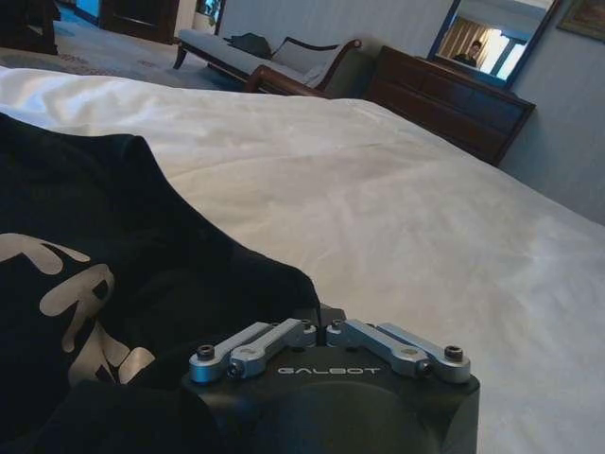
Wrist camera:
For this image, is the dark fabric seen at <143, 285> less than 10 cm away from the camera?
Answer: no
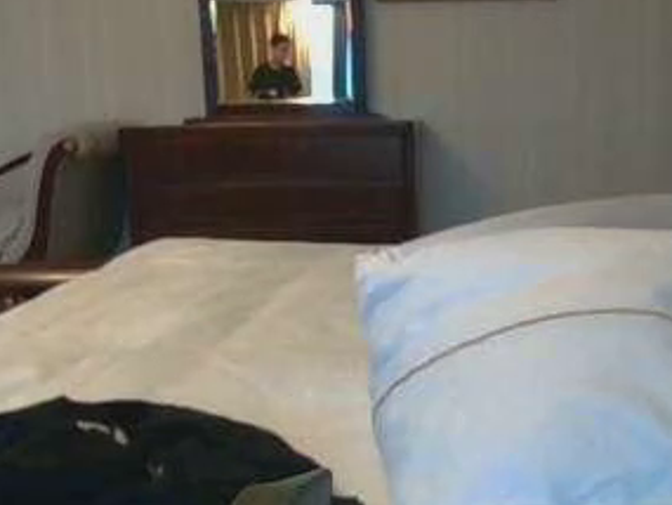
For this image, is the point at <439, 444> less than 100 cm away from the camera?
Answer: yes
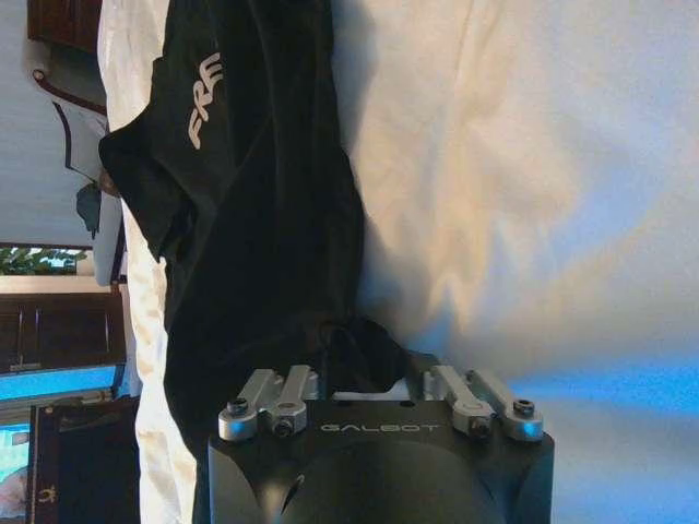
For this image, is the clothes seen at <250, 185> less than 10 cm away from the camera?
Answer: no
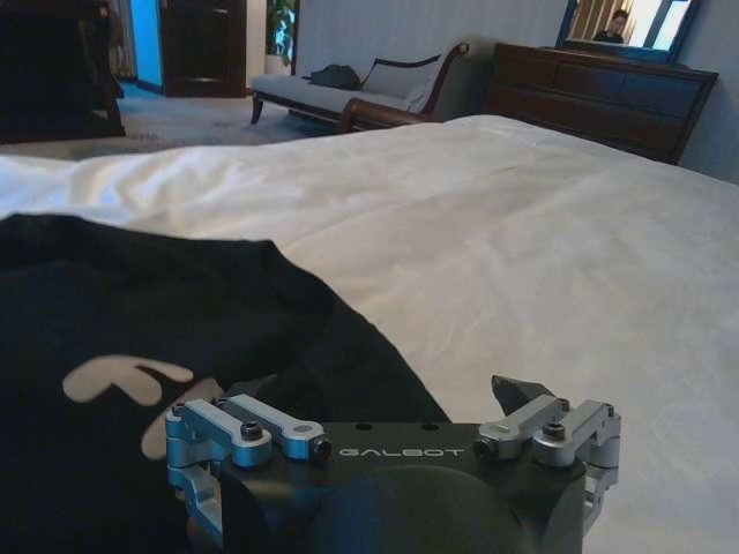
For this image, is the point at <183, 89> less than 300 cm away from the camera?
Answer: no
